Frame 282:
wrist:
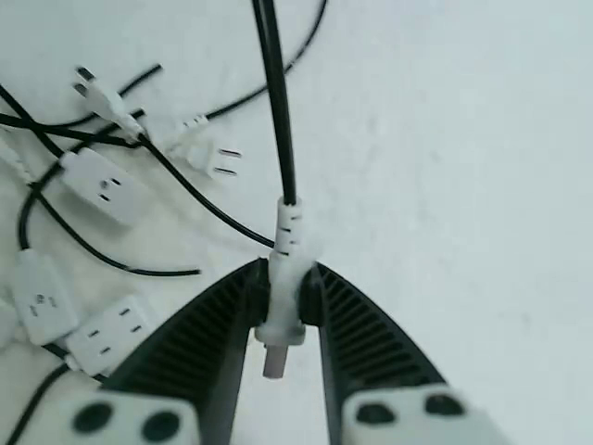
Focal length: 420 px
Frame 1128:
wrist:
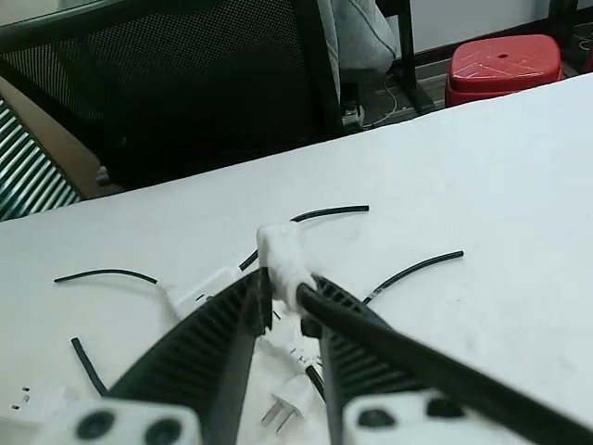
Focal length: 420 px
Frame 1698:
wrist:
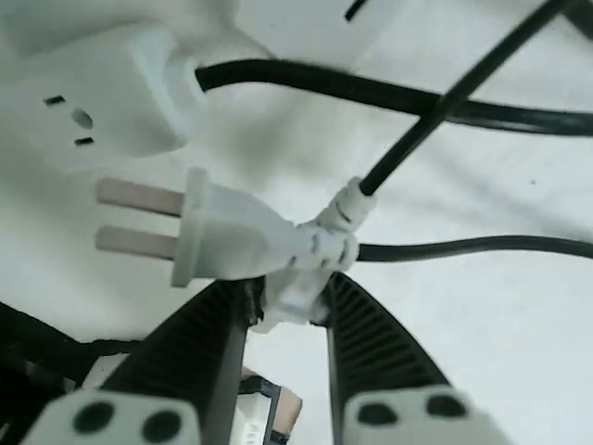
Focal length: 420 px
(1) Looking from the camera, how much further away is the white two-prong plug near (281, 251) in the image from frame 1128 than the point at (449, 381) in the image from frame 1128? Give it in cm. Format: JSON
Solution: {"result_cm": 5.2}
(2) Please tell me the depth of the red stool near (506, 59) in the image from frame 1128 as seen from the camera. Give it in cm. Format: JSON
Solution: {"result_cm": 113.6}
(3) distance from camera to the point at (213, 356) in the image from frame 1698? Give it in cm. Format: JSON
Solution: {"result_cm": 9.2}
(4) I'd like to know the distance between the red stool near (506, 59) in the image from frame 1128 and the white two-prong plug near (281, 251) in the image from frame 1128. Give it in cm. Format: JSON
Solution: {"result_cm": 123.3}
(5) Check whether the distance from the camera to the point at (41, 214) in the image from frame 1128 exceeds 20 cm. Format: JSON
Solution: {"result": true}
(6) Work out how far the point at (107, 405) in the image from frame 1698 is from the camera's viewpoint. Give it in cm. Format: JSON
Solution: {"result_cm": 7.2}
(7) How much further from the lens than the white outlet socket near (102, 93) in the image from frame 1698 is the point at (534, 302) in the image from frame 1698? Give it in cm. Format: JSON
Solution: {"result_cm": 5.9}
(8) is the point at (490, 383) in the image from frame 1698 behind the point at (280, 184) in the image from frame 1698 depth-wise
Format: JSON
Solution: {"result": true}
